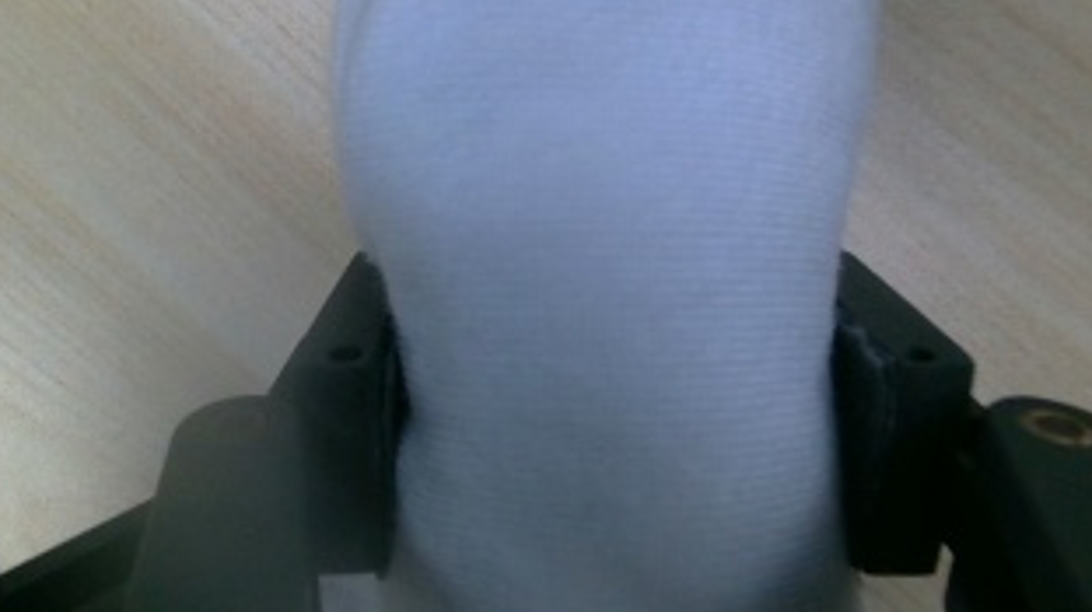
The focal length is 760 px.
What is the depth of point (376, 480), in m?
0.07
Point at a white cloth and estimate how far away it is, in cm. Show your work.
Location: (607, 5)
Opposite edges: (365, 244), (838, 244)
Apparent size = 838 − 365 = 473 px
Real size ≈ 4.8 cm
Depth = focal length × real size ÷ apparent size = 760 × 4.8 ÷ 473 = 7.7 cm
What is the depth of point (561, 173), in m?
0.07
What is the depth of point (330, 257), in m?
0.11
